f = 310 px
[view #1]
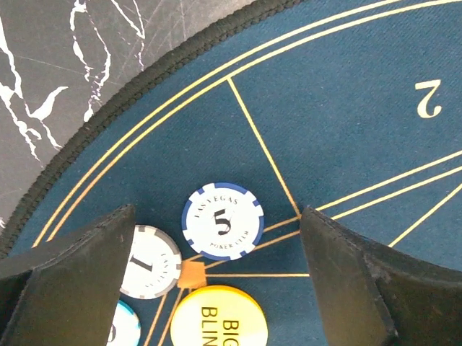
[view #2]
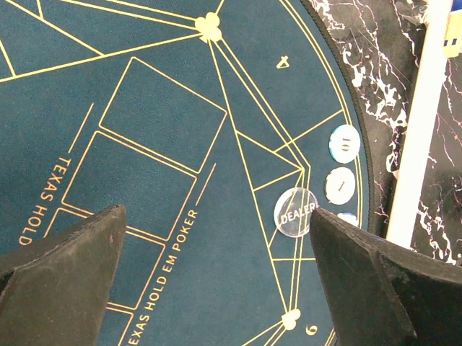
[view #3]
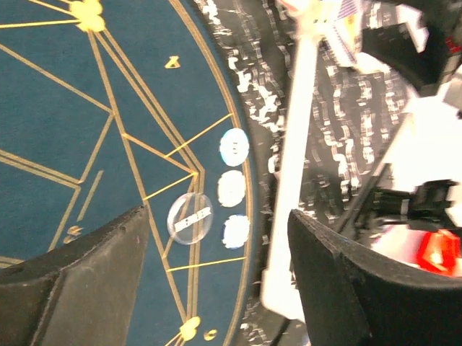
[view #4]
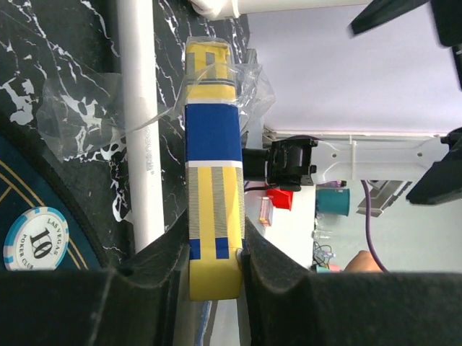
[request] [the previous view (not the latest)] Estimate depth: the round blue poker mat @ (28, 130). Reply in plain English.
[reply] The distance between the lens and the round blue poker mat @ (28, 130) is 20 centimeters.
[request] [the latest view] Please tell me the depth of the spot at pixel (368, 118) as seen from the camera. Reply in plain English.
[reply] The distance from the camera to the spot at pixel (368, 118) is 87 centimeters.
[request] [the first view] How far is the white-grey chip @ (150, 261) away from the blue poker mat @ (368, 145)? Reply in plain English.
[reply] The real-world distance between the white-grey chip @ (150, 261) and the blue poker mat @ (368, 145) is approximately 12 centimeters.
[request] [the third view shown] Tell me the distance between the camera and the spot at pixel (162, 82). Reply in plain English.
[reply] The spot at pixel (162, 82) appears at a camera distance of 27 centimeters.
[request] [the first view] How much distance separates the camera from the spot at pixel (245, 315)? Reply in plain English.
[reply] The z-distance from the camera to the spot at pixel (245, 315) is 16 centimeters.
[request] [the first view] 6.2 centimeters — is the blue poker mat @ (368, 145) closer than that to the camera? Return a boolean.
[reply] false
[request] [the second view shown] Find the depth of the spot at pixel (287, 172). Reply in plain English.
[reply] From where the picture was taken, the spot at pixel (287, 172) is about 31 centimeters away.
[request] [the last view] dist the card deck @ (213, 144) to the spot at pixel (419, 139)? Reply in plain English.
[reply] A string stretched from the card deck @ (213, 144) to the spot at pixel (419, 139) would measure 49 centimeters.
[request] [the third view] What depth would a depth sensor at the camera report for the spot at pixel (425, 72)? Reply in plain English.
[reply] The camera is separated from the spot at pixel (425, 72) by 33 centimeters.
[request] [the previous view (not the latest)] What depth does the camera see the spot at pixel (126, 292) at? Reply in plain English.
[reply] Relative to the camera, the spot at pixel (126, 292) sits at a depth of 11 centimeters.
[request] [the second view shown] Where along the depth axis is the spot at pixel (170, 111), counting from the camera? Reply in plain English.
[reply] Relative to the camera, the spot at pixel (170, 111) sits at a depth of 25 centimeters.
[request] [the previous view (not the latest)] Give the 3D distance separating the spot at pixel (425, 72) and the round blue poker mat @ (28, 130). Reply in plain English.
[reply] Between the spot at pixel (425, 72) and the round blue poker mat @ (28, 130), the distance is 36 centimeters.
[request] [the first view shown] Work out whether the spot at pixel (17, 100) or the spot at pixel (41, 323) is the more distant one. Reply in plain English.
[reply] From the camera's viewpoint, the farther of the spot at pixel (17, 100) and the spot at pixel (41, 323) is the spot at pixel (17, 100).
